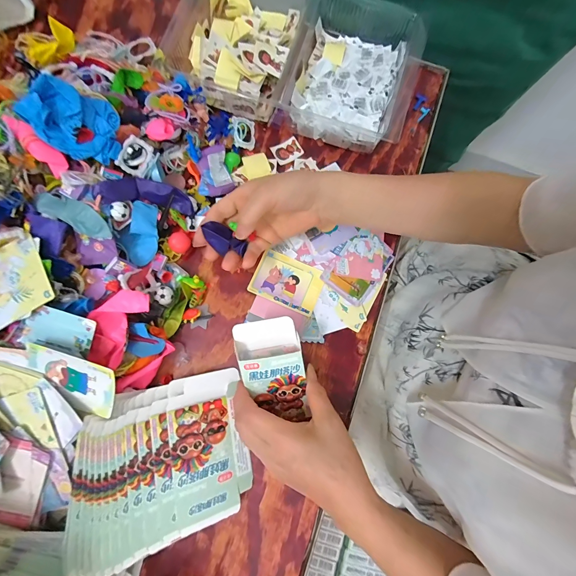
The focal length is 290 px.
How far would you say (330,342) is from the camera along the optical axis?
0.363m

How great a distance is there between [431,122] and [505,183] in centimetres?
18.3

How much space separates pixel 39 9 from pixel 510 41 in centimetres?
76.5

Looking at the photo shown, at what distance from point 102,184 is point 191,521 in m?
0.368

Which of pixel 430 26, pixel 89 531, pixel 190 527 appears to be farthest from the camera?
pixel 430 26

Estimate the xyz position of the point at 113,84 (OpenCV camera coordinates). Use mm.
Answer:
(-214, -249, 350)

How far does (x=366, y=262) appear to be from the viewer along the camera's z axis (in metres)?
0.377

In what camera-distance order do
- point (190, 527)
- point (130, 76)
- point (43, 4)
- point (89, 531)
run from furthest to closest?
point (43, 4), point (130, 76), point (190, 527), point (89, 531)

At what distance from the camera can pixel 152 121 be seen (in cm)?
34.9

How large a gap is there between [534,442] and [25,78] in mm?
593

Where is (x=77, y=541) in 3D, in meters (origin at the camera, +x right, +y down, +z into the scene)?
(-0.190, 0.229, 0.266)

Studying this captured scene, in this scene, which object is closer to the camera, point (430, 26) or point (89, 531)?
point (89, 531)

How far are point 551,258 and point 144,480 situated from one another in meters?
0.433

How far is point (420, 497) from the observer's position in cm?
36.2

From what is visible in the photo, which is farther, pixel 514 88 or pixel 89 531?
pixel 514 88

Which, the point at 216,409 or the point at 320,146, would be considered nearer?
the point at 216,409

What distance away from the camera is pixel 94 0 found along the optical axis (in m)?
0.440

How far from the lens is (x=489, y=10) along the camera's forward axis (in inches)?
18.61

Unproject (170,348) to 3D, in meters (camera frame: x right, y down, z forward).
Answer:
(-0.138, 0.070, 0.341)

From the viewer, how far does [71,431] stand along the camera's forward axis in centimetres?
28.1

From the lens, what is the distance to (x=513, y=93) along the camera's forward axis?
0.588m

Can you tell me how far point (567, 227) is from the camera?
241mm

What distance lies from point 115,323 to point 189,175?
0.211 metres
